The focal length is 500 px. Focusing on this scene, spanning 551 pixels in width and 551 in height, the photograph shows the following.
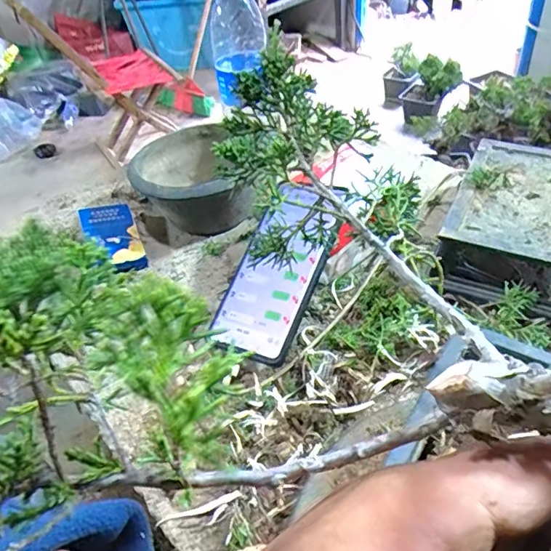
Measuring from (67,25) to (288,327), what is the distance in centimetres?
175.3

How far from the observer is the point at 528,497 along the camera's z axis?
5.14 inches

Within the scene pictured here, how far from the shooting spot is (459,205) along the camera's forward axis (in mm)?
451

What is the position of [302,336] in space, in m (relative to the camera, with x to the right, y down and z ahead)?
(0.023, 0.053, 0.438)

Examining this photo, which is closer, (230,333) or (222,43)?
(230,333)

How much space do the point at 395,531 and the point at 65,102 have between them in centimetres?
219.6

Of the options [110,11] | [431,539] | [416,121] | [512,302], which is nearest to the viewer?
[431,539]

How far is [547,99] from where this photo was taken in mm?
1435

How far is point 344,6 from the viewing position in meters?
2.197

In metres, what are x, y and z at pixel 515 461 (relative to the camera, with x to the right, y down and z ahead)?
(0.065, 0.050, 0.136)

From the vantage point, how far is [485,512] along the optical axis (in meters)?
0.128

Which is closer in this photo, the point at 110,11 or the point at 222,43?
the point at 222,43

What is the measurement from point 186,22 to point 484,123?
127.5 cm

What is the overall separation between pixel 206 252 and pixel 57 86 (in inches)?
72.13

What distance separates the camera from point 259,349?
0.398 meters

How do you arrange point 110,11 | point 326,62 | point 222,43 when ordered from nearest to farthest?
point 222,43, point 110,11, point 326,62

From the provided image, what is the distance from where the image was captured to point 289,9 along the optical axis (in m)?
1.992

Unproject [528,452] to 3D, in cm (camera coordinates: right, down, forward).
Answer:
(7.0, 4.9, 13.8)

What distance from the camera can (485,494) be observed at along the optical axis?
5.10 inches

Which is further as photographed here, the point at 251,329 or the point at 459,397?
the point at 251,329

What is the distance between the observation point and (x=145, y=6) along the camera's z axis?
1.827 metres

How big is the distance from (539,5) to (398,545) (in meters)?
2.239
